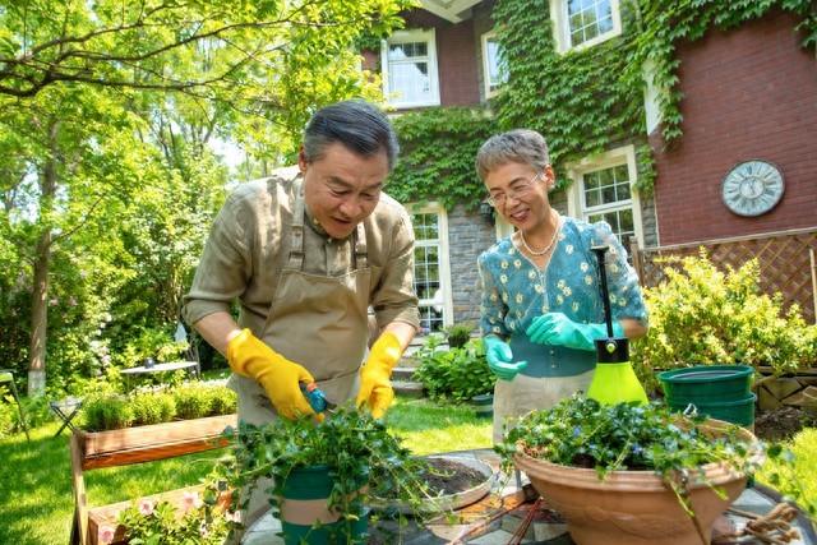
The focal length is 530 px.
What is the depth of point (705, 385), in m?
1.58
